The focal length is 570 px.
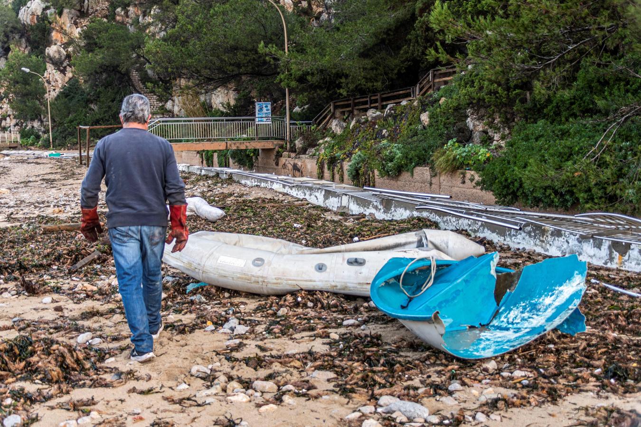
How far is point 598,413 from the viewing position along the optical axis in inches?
129

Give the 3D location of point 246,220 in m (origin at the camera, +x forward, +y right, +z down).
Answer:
(11.66, -1.52, 0.14)

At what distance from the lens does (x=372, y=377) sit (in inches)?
156

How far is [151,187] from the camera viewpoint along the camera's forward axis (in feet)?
14.0

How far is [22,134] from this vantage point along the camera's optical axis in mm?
59969

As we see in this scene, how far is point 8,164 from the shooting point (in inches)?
1421

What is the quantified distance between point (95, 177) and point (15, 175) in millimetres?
27374

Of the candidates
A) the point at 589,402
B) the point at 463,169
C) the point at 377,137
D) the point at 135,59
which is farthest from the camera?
the point at 135,59

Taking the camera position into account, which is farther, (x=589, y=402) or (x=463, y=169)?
(x=463, y=169)

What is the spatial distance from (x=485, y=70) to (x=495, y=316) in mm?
7940

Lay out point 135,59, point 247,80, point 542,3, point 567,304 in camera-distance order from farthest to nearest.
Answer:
1. point 135,59
2. point 247,80
3. point 542,3
4. point 567,304

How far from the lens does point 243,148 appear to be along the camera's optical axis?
2477 cm

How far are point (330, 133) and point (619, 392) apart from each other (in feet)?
68.1

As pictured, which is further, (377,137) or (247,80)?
(247,80)

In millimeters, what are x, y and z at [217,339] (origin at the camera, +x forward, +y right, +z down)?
(4926, -890, 1095)

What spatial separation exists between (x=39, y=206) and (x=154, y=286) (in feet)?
43.3

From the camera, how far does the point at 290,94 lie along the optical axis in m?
30.2

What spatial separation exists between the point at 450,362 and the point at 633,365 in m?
1.23

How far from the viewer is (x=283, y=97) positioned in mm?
31703

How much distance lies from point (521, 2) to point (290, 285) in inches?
266

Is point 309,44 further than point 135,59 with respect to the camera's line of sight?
No

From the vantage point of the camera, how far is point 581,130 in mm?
11078

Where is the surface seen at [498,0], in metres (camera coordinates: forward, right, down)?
(10.86, 3.40, -4.06)
